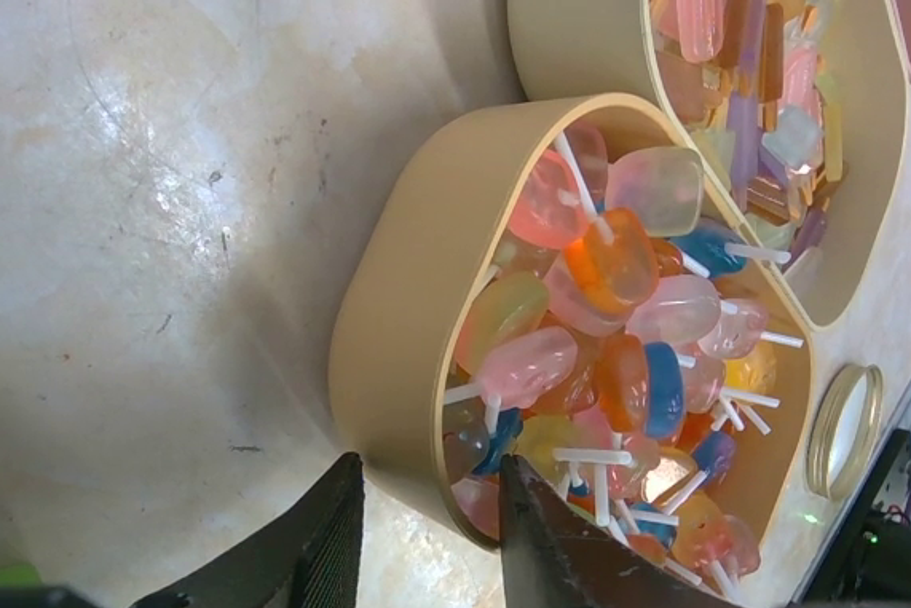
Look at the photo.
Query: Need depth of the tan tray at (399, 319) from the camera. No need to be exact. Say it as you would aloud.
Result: thirteen centimetres
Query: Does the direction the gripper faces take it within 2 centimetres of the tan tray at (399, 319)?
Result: no
